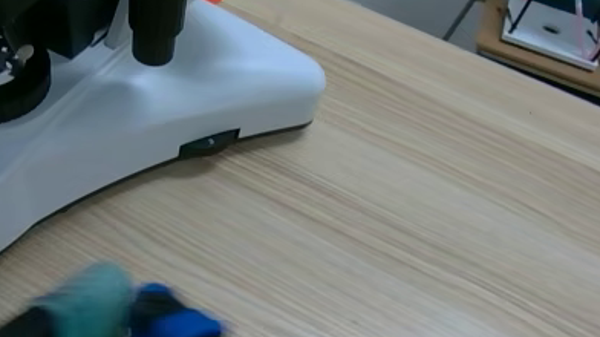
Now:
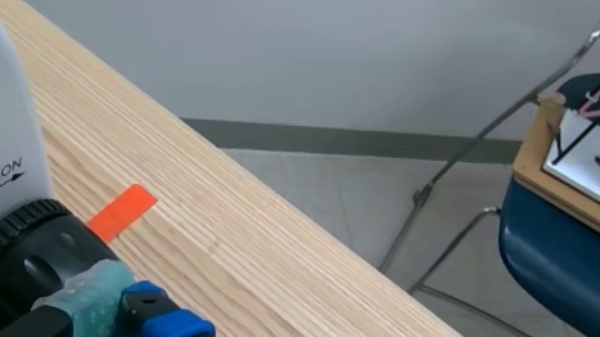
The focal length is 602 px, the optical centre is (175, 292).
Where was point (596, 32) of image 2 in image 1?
out of view
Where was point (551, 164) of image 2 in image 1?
[508, 34]
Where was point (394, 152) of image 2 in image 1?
hidden
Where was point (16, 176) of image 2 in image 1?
out of view
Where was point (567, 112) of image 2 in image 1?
out of view
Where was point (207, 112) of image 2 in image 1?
hidden
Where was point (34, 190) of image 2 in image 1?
out of view
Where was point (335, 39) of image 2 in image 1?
out of view
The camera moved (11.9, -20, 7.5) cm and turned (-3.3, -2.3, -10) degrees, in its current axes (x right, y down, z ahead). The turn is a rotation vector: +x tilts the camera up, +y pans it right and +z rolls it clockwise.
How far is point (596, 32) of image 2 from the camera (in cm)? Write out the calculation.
In image 1: out of view, so can't triangulate
Depth: about 82.0 cm
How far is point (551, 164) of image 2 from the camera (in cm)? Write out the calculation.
In image 1: (508, 34)
Lens distortion: too large to triangulate
Depth: about 90.0 cm
